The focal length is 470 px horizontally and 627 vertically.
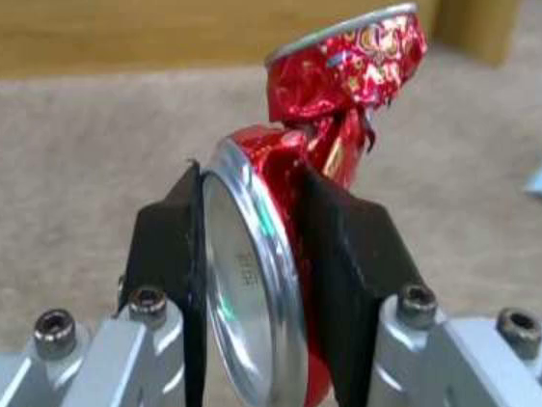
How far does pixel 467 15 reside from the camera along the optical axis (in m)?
0.712

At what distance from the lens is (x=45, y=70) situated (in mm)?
496

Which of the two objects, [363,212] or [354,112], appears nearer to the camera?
[363,212]

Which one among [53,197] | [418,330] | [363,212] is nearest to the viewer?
[418,330]

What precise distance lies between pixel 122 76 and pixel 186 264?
480 millimetres

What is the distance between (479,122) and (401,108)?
0.086 m

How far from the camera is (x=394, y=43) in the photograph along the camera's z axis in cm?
13.9

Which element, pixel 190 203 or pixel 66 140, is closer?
pixel 190 203

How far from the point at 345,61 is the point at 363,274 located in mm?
61

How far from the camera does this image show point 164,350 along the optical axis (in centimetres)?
7.7

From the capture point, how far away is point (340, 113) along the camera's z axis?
0.136 meters

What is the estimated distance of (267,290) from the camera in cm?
11.0

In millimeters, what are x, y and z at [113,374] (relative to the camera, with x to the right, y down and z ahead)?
(-22, 18, 64)

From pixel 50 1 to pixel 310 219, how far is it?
1.512 ft

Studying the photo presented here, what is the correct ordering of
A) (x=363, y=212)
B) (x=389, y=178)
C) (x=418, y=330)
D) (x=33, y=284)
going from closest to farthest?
(x=418, y=330), (x=363, y=212), (x=33, y=284), (x=389, y=178)

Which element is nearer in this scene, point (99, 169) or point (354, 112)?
point (354, 112)

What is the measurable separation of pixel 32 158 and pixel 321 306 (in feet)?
1.153

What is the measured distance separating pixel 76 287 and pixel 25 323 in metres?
0.035

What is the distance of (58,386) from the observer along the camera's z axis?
7.5 centimetres

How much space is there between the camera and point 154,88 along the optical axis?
1.690 feet

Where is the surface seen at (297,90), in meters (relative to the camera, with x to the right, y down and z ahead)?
(0.007, -0.024, 0.137)

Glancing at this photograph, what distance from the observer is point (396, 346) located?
81 millimetres

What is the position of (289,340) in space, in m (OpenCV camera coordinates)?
(0.004, 0.024, 0.111)
